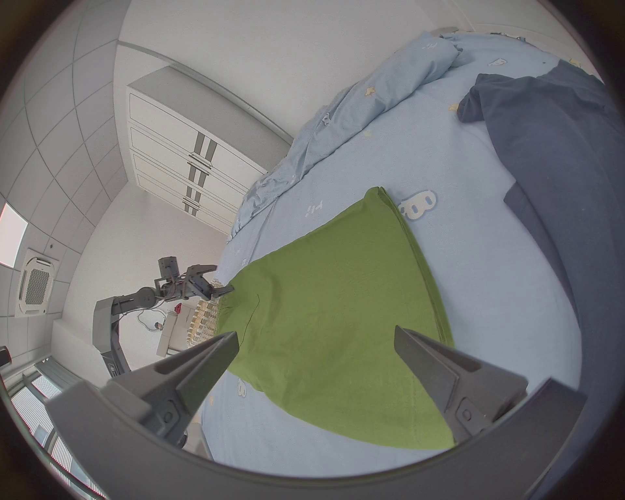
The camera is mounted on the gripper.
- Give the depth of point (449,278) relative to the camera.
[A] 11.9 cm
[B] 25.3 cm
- [A] 11.9 cm
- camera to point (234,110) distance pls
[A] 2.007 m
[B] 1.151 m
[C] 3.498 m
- [B] 1.151 m
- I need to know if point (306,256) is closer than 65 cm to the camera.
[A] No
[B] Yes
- [B] Yes
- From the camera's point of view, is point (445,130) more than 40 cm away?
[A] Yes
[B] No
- [B] No
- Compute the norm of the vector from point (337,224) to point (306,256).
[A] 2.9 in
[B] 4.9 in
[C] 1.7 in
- [A] 2.9 in
